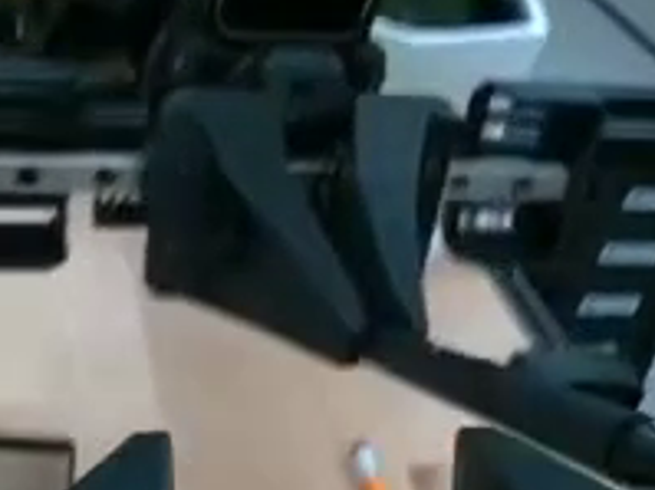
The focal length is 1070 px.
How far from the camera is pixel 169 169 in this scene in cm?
26.3

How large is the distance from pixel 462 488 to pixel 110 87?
202mm

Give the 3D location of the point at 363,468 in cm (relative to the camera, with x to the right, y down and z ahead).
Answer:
(1.3, 8.8, 42.0)

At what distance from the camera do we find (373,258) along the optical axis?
24.1 centimetres

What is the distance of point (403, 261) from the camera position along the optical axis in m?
0.239

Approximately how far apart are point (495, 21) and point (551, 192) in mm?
195

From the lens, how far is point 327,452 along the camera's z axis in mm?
430

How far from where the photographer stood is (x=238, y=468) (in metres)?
0.411

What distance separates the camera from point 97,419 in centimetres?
41.8

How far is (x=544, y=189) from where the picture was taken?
691 mm

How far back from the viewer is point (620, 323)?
0.765 metres

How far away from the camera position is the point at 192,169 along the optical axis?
258 mm

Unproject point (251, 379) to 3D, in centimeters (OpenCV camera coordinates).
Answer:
(-3.4, 5.8, 45.7)

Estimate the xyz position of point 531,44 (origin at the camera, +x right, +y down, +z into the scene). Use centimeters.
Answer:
(8.7, -8.7, 48.0)

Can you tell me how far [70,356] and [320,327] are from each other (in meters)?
0.241
